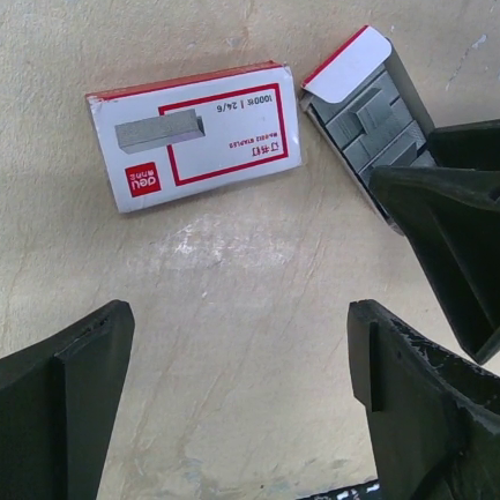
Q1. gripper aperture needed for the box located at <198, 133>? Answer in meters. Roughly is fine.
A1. Approximately 0.04 m.

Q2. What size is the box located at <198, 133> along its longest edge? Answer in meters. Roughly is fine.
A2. It comes to about 0.07 m.

